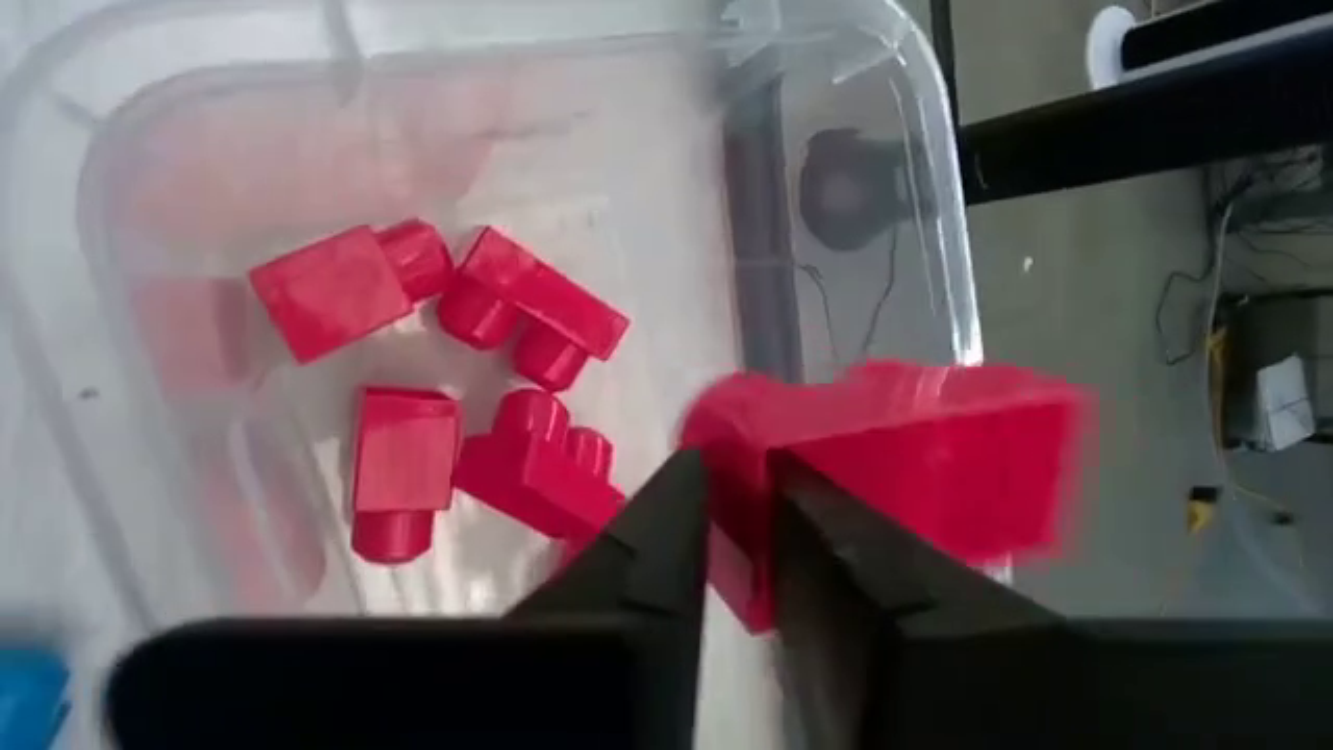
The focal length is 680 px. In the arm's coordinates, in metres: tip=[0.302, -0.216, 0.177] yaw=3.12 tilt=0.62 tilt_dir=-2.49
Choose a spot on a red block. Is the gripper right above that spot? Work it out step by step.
Red block: at (896, 469)
Where the gripper would land: (493, 434)
Error right in the image ≈ 0.018 m
Error up in the image ≈ 0.004 m
Image right, in the arm's axes = (cos(yaw), sin(yaw)) = (cos(3.12), sin(3.12)) = (-1.000, 0.022)
Image up, in the arm's axes = (-sin(yaw), cos(yaw)) = (-0.022, -1.000)
Move = error right × image right + error up × image up = 0.018 × (-1.000, 0.022) + 0.004 × (-0.022, -1.000) = (-0.018, -0.004) m
Goal = tip + move = (0.302, -0.216) + (-0.018, -0.004) = (0.284, -0.220) m
Length of the move = √((-0.018)² + (-0.004)²) = 0.018 m
Lined up (within 0.02 m)? 0.018 < 0.02, so yes
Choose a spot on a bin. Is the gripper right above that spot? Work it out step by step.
Bin: at (126, 169)
Where the gripper would land: (493, 434)
Error right in the image ≈ -0.110 m
Error up in the image ≈ 0.085 m
Image right, in the arm's axes = (cos(yaw), sin(yaw)) = (cos(3.12), sin(3.12)) = (-1.000, 0.022)
Image up, in the arm's axes = (-sin(yaw), cos(yaw)) = (-0.022, -1.000)
Move = error right × image right + error up × image up = -0.110 × (-1.000, 0.022) + 0.085 × (-0.022, -1.000) = (0.108, -0.087) m
Goal = tip + move = (0.302, -0.216) + (0.108, -0.087) = (0.410, -0.303) m
Length of the move = √(0.108² + (-0.087)²) = 0.139 m
Lined up (within 0.02 m)? 0.139 ≥ 0.02, so no
